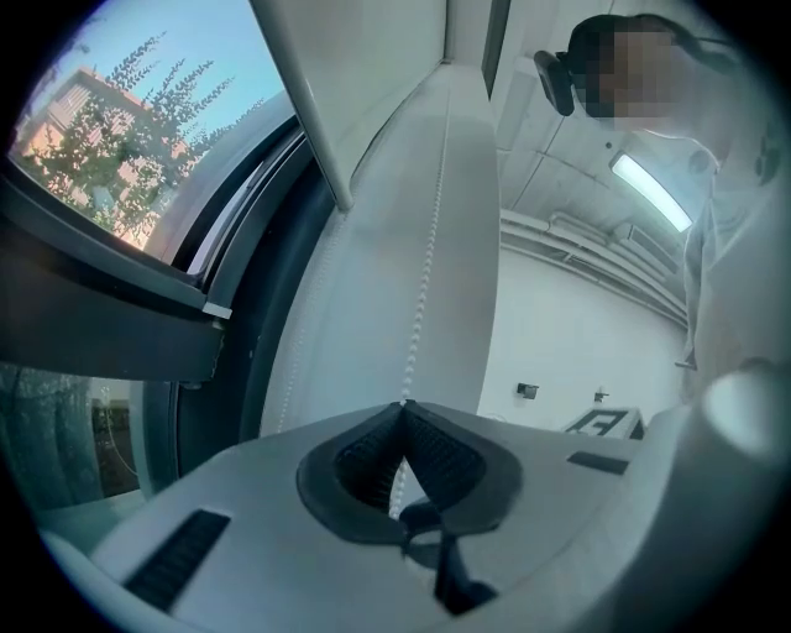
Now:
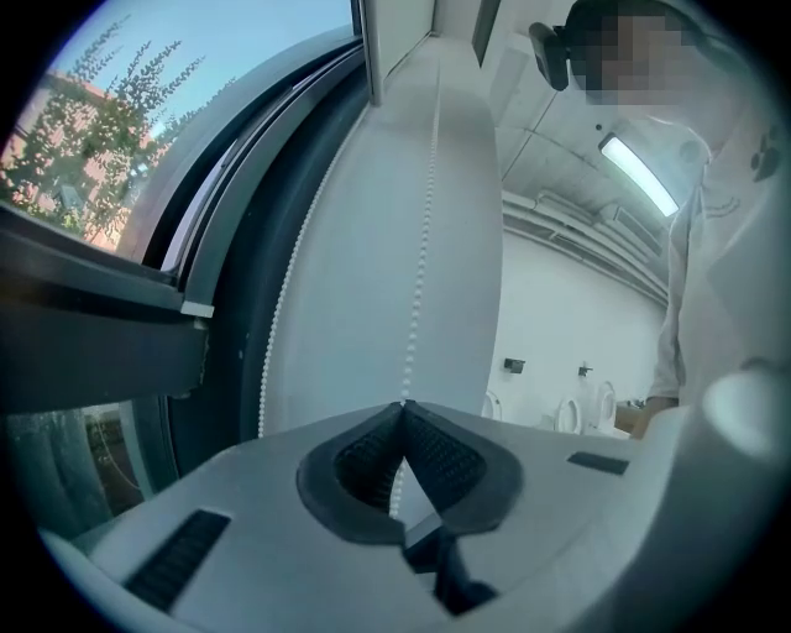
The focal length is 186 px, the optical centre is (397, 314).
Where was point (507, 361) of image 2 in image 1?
[520, 386]
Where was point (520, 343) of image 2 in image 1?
[535, 367]
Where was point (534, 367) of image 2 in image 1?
[549, 393]
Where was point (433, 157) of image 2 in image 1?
[438, 182]
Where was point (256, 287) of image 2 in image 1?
[271, 295]
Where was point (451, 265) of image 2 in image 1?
[451, 282]
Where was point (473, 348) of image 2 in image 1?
[471, 363]
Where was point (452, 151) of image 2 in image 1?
[457, 176]
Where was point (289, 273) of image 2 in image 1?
[302, 285]
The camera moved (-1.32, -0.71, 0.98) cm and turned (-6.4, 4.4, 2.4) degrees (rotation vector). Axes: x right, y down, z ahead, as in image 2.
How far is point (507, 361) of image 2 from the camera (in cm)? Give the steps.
In image 1: (520, 386)
Lens distortion: too large to triangulate
Depth by eye ≈ 159.8 cm
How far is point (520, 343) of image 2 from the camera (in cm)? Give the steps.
In image 1: (535, 367)
Lens distortion: too large to triangulate
Depth by eye ≈ 163.0 cm
